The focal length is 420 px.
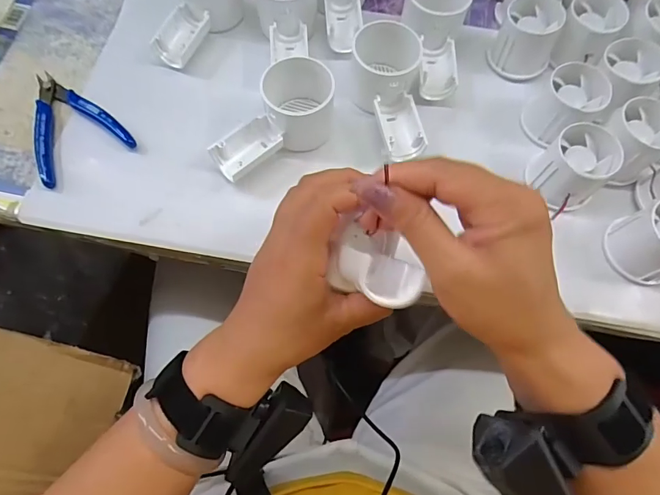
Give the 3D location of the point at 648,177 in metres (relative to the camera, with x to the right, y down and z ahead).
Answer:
(0.271, -0.060, 0.356)

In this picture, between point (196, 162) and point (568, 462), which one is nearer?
point (568, 462)

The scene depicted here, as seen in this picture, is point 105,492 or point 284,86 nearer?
point 105,492

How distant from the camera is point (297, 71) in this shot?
1.145ft

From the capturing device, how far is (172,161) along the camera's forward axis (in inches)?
14.35

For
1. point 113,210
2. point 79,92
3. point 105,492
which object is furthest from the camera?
point 79,92

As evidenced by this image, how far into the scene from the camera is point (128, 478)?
0.790 feet

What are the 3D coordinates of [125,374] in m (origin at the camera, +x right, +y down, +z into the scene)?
(-0.175, 0.109, 0.358)

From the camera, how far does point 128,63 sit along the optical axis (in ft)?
1.308

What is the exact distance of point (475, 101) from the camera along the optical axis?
1.336ft

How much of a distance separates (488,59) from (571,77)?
3.22 inches

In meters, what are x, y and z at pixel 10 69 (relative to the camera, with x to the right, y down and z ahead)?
(-0.304, -0.169, 0.398)

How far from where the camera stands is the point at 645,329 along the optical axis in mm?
322

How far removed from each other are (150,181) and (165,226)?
1.81 inches

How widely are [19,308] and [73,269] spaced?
0.107 meters

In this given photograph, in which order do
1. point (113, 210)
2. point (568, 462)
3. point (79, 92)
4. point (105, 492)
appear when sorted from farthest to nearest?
point (79, 92), point (113, 210), point (105, 492), point (568, 462)

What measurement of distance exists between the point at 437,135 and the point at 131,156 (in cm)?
27.5

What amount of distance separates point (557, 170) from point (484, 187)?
178 mm

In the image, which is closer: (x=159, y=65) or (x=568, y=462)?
(x=568, y=462)

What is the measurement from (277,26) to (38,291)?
0.598 meters

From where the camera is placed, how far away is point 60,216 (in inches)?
13.55

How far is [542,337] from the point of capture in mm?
195

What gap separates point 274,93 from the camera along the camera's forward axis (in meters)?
0.352
